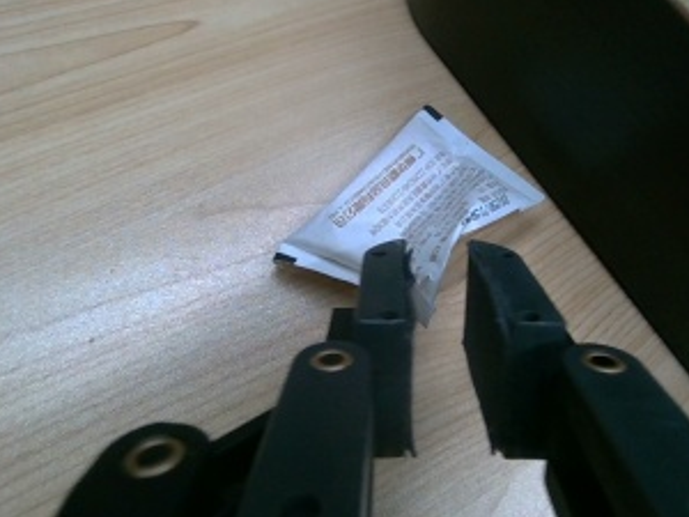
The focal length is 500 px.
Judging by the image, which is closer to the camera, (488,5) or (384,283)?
(384,283)

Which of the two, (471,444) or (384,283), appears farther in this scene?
(471,444)

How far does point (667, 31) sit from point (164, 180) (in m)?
0.118

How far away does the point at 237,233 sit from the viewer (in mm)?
127

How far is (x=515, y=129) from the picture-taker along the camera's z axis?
0.144m

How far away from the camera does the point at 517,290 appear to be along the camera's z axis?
0.260 feet

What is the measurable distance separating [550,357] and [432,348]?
0.054 m

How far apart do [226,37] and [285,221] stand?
0.061m

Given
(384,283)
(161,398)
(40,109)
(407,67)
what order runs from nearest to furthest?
(384,283) < (161,398) < (40,109) < (407,67)

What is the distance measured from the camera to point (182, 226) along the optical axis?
0.125 metres

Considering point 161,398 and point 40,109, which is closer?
point 161,398

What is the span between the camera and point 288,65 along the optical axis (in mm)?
148

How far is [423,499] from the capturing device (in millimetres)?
110

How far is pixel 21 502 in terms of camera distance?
0.101 meters

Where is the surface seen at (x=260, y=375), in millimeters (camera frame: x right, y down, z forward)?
(-19, 27, 115)

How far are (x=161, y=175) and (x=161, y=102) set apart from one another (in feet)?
0.074

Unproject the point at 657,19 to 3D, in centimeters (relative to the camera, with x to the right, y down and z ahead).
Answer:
(6.3, -4.8, 9.5)

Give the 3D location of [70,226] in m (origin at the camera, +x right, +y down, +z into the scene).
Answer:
(-0.063, -0.008, 0.121)

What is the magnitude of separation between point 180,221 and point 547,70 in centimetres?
10.1

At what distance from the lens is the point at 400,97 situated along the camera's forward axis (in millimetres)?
150

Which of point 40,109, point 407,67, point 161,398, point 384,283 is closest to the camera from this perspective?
point 384,283

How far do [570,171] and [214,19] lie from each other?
0.112 meters

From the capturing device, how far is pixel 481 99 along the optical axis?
150 mm
